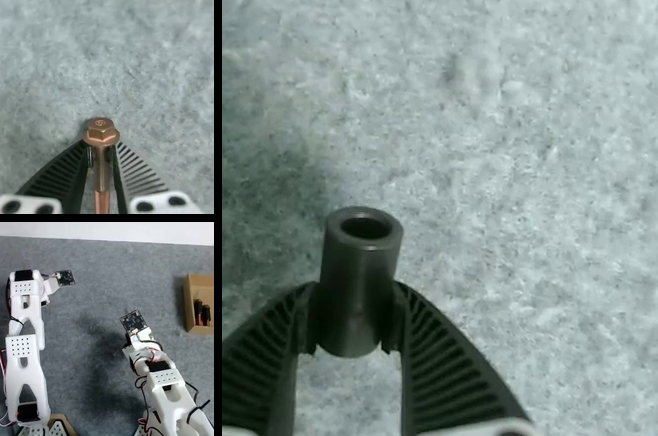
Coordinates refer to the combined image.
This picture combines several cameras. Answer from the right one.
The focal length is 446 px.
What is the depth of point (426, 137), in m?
0.170
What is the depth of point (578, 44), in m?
0.196
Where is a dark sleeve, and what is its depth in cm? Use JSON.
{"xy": [361, 270], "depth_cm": 10.8}
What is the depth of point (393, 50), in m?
0.177
